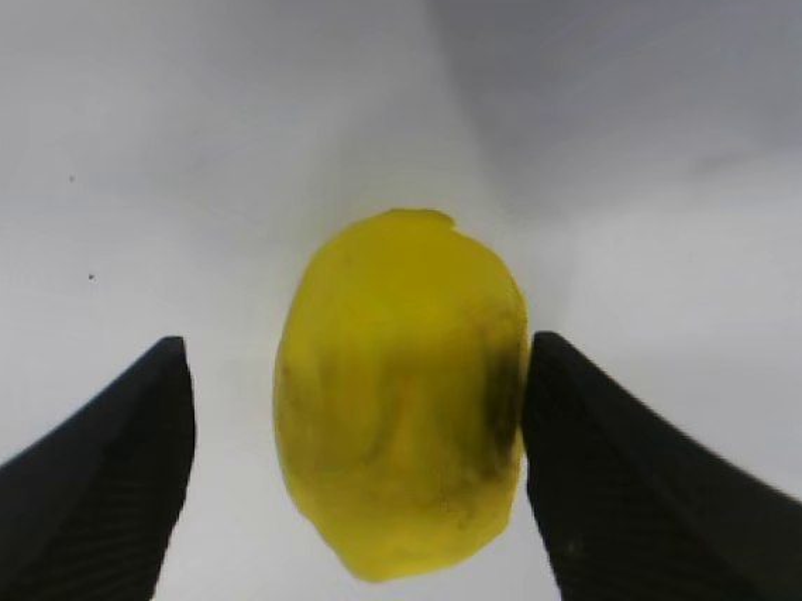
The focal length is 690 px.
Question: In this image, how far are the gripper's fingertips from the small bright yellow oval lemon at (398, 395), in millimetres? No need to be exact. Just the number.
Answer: 11

